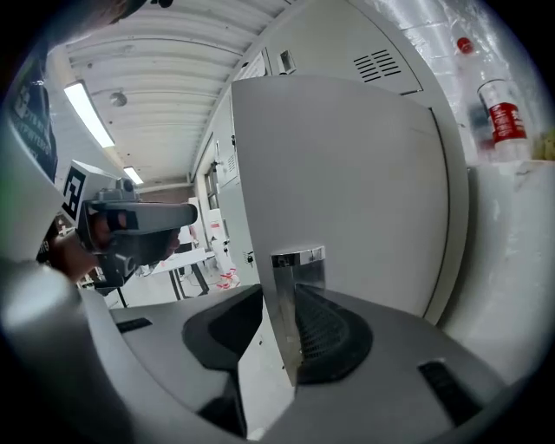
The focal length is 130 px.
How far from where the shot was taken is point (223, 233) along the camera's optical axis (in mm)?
1931

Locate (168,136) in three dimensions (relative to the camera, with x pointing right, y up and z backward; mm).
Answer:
(-2133, 1628, -1818)

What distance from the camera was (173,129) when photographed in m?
1.702

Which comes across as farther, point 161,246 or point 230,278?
point 230,278

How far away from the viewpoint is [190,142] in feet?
7.621

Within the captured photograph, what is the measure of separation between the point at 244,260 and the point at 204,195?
380.2cm

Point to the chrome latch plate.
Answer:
(299, 259)

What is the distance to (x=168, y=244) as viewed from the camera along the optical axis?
0.143m

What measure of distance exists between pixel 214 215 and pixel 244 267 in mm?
1563

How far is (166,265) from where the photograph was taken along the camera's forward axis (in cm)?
141.4

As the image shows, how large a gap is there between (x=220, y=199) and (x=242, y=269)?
16.43 inches

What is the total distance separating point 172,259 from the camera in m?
1.498

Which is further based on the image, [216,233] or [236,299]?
[216,233]

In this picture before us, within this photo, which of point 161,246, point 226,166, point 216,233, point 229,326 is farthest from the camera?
point 216,233

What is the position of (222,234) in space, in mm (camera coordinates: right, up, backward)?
(-878, -216, -1931)

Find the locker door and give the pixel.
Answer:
[348,183]

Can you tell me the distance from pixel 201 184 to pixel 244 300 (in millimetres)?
4361

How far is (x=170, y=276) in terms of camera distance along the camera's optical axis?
139.6 cm

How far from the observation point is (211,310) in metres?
0.056
